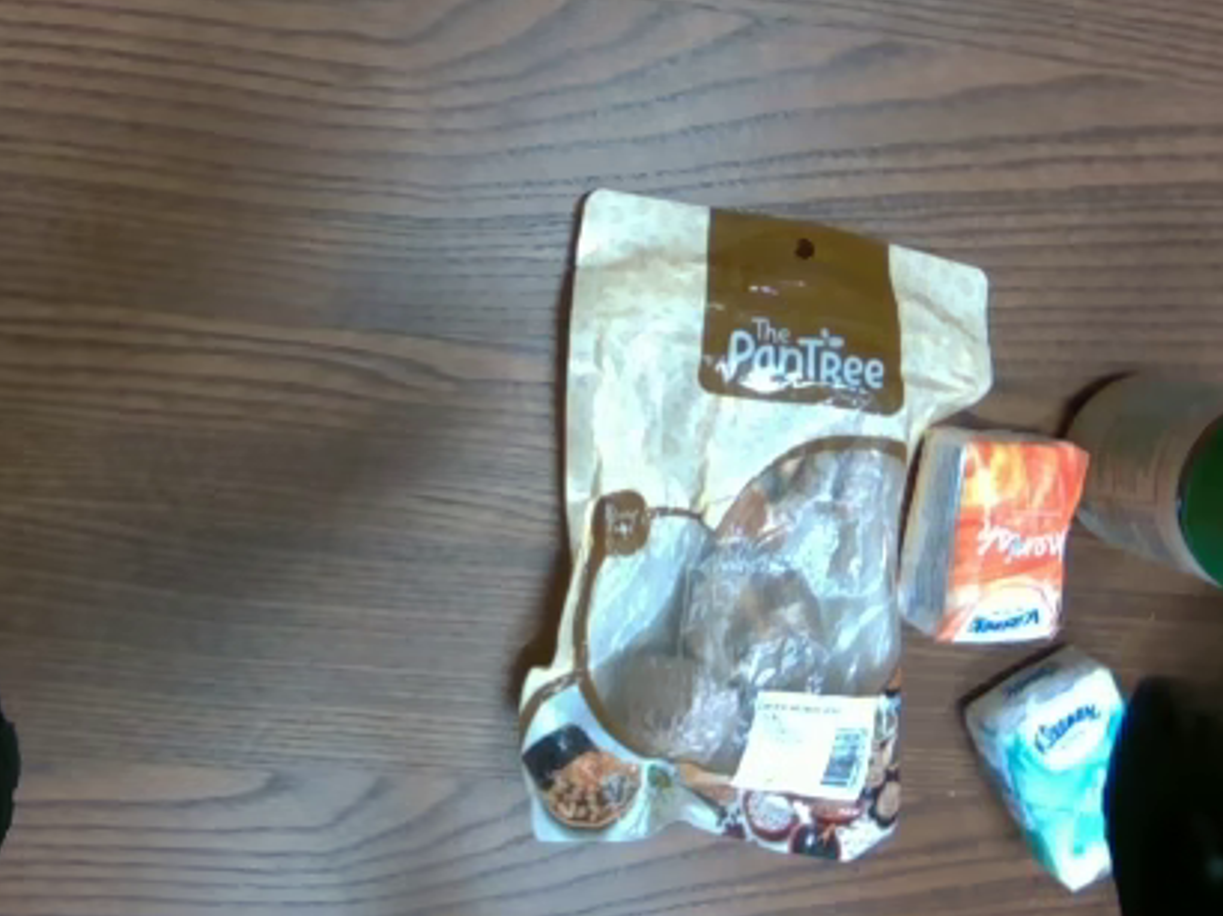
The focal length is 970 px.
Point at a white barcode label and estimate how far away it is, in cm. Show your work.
Location: (809, 741)
Endpoints: (799, 795), (812, 698)
Size in the image = sqrt((812 - 799)^2 + (795 - 698)^2) = 98 px
True size: about 3.5 cm
Depth = focal length * true size / size in the image = 970 * 3.5 / 98 = 34.6 cm
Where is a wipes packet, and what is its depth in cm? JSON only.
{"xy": [1042, 723], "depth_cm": 35.6}
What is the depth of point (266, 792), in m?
0.350
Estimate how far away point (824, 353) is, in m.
0.321
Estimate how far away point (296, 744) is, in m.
0.349
